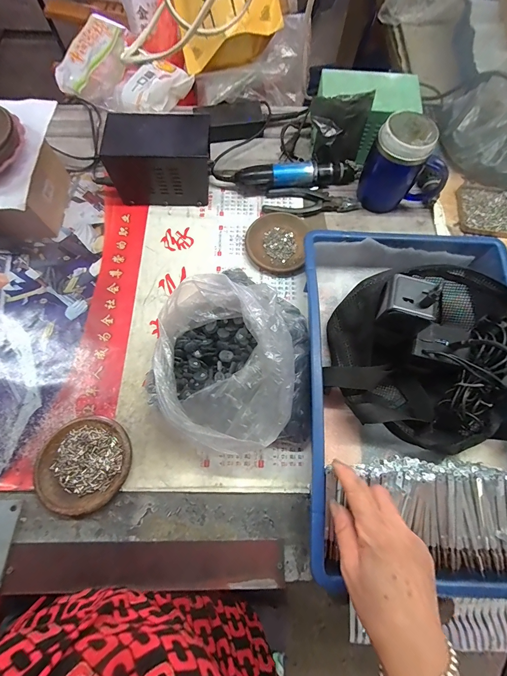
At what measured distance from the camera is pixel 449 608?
2.608 ft

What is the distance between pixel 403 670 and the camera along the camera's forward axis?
0.705 ft

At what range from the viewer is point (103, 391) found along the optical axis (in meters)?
0.434

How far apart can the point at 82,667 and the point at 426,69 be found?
1.070m

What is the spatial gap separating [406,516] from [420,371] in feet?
0.619

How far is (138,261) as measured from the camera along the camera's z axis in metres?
0.512

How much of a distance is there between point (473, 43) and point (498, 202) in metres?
0.298

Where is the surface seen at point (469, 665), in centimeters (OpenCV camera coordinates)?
(56.4, 85.5, 80.0)

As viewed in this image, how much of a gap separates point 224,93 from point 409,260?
0.488 metres

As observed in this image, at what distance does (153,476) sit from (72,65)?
77.0 cm

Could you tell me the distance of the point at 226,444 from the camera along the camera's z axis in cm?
35.6

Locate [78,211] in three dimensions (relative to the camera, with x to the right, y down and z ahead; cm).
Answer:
(-30.5, -22.1, 53.5)

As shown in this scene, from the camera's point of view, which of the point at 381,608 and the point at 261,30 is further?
the point at 261,30

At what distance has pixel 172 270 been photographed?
504 millimetres

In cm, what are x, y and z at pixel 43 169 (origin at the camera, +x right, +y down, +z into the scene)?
(-31.9, -25.6, 46.7)

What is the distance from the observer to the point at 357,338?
41.0 centimetres

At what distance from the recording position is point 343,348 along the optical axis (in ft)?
1.375

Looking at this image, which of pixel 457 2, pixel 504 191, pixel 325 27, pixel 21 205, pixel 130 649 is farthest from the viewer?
pixel 325 27

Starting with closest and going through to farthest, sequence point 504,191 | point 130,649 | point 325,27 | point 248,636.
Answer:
point 130,649 → point 248,636 → point 504,191 → point 325,27

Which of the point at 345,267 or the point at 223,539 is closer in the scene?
the point at 223,539

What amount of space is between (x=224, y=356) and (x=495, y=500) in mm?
339

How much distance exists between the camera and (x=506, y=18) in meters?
0.561

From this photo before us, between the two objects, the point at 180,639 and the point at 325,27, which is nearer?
the point at 180,639
